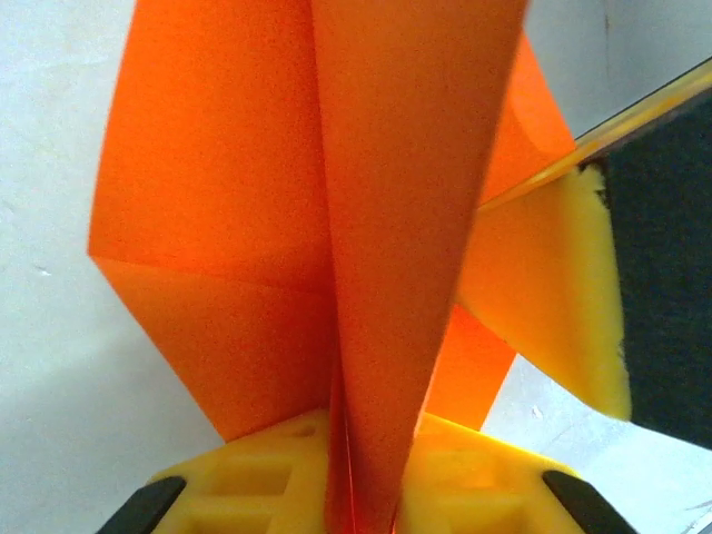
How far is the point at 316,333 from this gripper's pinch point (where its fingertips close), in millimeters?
23

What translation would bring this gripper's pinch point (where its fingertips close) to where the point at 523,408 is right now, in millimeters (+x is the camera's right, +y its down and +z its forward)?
(47, 7, 33)

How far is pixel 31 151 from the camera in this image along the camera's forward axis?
0.072m

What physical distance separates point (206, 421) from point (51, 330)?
0.035 meters

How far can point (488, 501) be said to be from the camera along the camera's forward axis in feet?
0.190

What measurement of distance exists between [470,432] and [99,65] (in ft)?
0.292

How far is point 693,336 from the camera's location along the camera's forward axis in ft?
0.163

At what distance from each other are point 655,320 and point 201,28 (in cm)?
8.2

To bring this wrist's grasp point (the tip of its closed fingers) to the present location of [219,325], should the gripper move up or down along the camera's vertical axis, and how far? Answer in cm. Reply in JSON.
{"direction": "up", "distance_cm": 2.3}

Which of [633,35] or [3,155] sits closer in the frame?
[3,155]

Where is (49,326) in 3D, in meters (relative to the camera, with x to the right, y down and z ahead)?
(-0.056, 0.011, 0.079)

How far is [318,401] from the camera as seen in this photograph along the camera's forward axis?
0.319 feet

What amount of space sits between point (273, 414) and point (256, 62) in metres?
0.071

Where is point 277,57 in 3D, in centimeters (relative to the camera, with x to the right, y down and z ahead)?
(-1.4, -3.8, 7.9)

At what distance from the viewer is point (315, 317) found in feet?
0.309

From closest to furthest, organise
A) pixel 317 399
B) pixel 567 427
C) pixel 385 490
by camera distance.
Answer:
pixel 385 490 < pixel 317 399 < pixel 567 427

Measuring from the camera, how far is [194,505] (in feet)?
0.192

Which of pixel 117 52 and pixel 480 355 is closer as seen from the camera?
pixel 117 52

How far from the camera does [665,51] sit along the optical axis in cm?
11.4

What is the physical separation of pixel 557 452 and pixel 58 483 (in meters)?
0.134

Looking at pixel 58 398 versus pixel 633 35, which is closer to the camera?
pixel 58 398

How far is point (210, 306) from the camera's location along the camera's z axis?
3.42 inches

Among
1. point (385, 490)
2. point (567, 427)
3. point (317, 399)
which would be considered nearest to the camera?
point (385, 490)

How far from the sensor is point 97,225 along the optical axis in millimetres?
77

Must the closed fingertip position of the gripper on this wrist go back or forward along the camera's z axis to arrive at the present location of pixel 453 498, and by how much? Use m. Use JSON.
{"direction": "back", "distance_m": 0.035}

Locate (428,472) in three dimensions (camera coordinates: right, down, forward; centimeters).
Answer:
(1.1, 3.1, 6.5)
